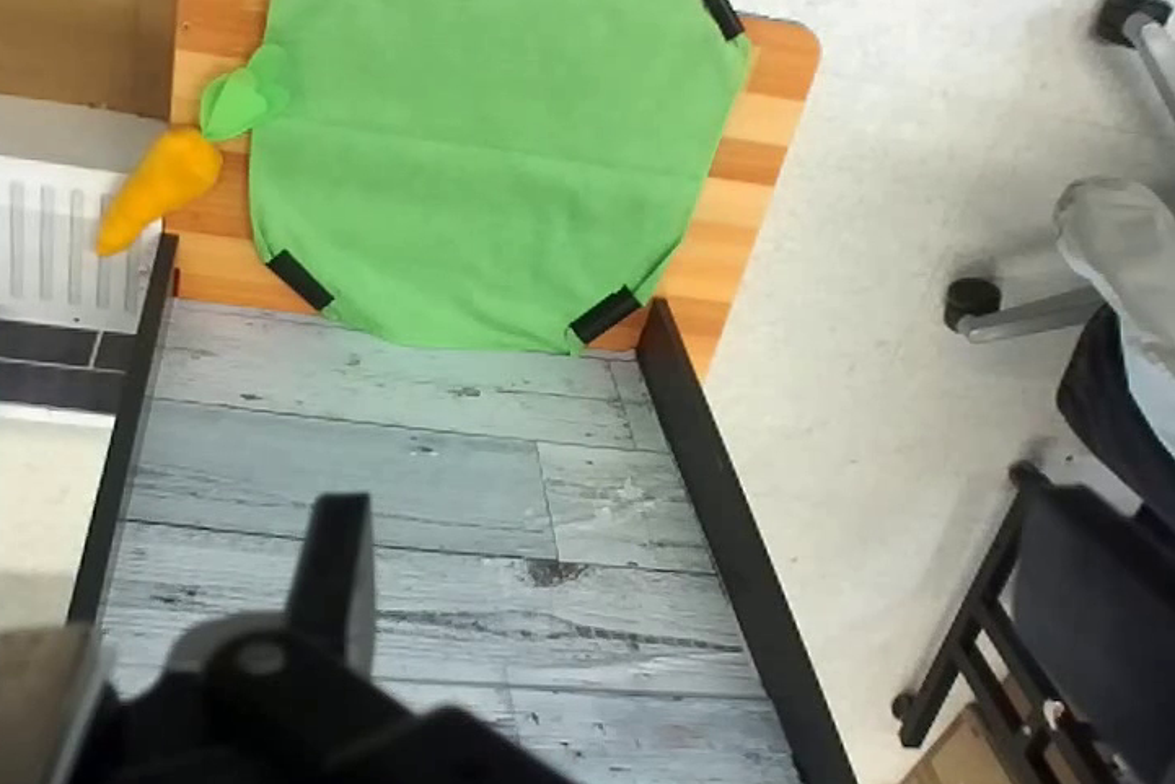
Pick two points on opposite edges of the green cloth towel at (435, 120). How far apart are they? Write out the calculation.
Real size ≈ 31.4 cm
Edge pixels: (222, 78), (706, 174)
Apparent size = √((706 − 222)² + (174 − 78)²) = 493 px
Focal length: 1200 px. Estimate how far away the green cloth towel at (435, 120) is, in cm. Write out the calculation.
Depth = focal length × real size / apparent size = 1200 × 31.4 / 493 = 76.4 cm
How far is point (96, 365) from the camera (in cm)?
81.0
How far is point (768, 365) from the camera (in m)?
1.543
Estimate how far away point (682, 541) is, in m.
0.701
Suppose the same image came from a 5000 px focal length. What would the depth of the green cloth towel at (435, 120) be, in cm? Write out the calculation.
Depth = focal length × real size / apparent size = 5000 × 31.4 / 493 = 318.5 cm
